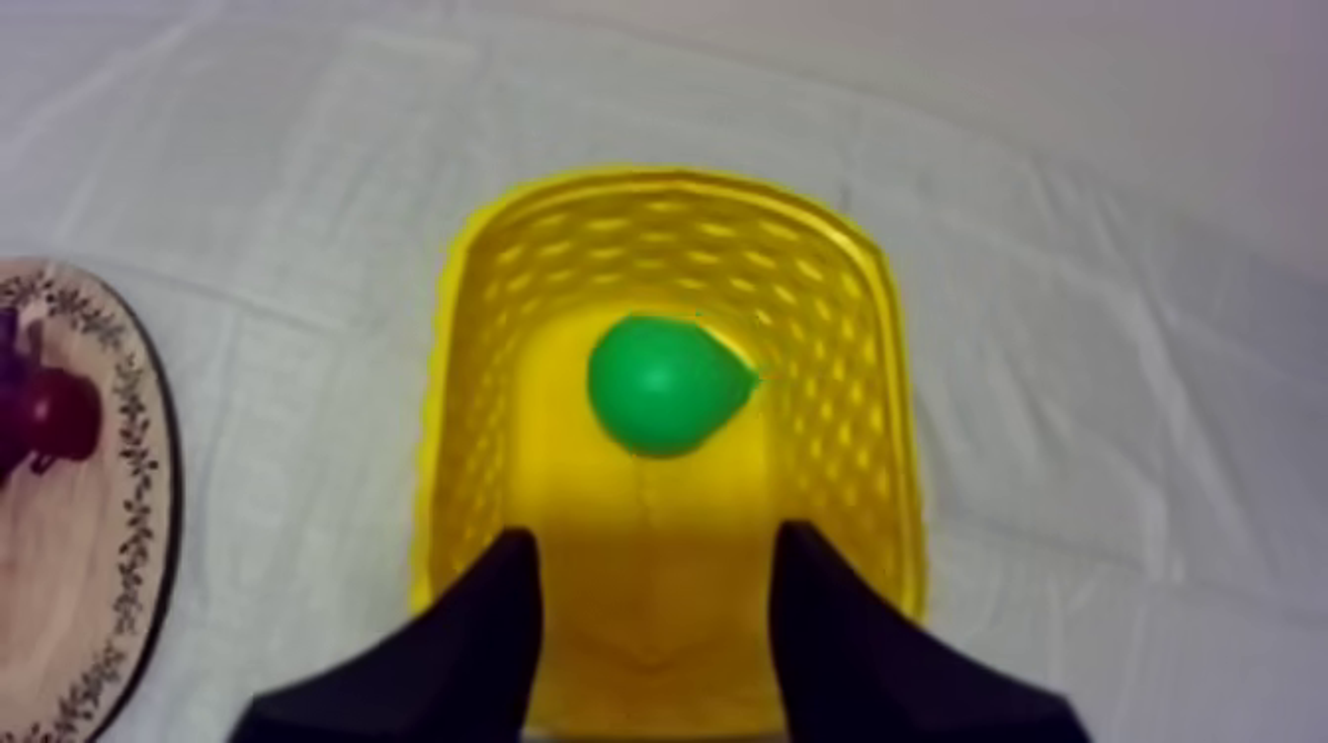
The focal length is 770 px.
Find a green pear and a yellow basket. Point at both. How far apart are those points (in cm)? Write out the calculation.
Green pear: at (668, 386), depth ≈ 32.9 cm
Yellow basket: at (459, 396), depth ≈ 26.8 cm
Gap in the image plane ≈ 7.4 cm
Depth gap = 32.9 - 26.8 = 6.1 cm
Total distance = √(gap in the image plane² + depth gap²) = √(7.4² + 6.1²) = 9.6 cm
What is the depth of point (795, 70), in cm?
44.3
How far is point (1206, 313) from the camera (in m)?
0.435
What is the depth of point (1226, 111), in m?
0.379
